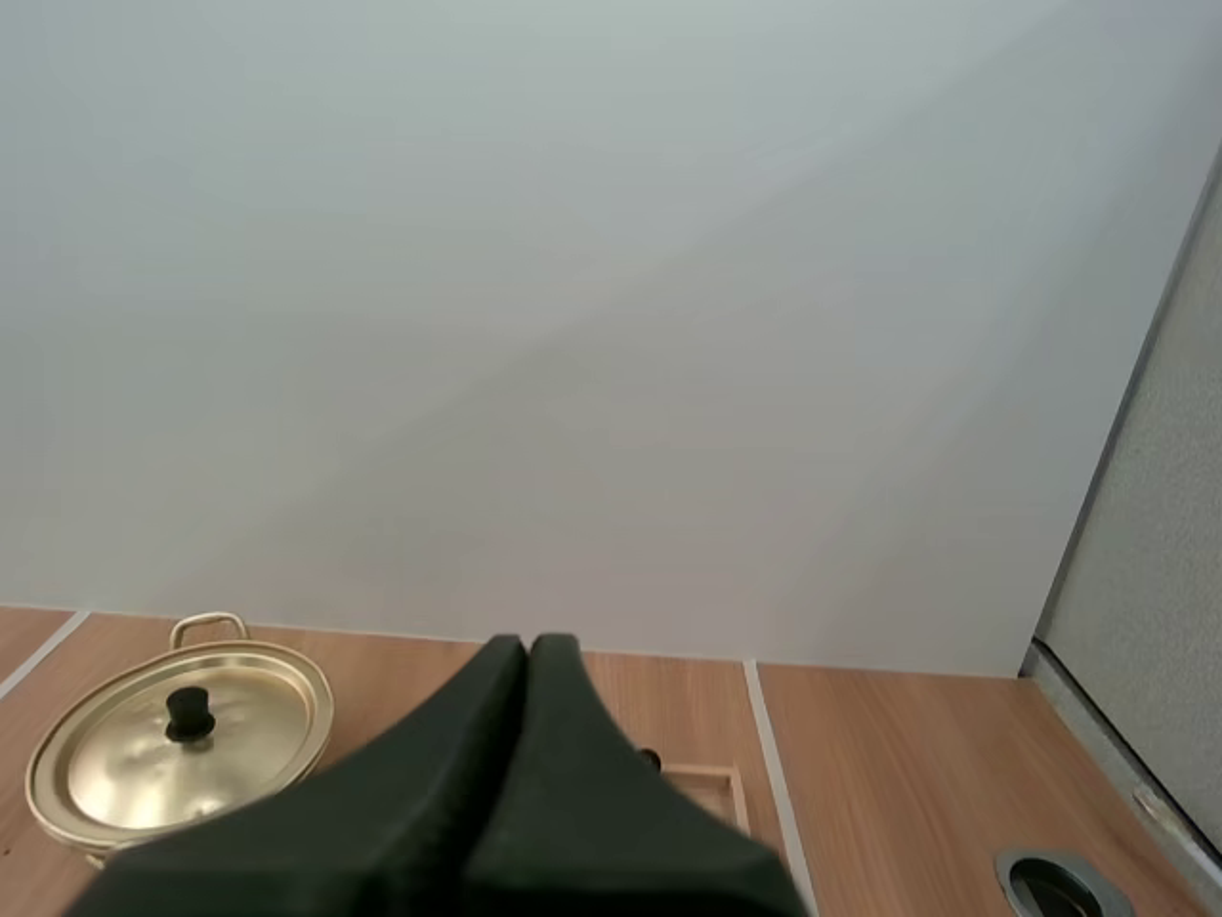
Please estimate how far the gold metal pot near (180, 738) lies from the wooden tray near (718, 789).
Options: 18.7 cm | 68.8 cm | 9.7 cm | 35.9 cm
35.9 cm
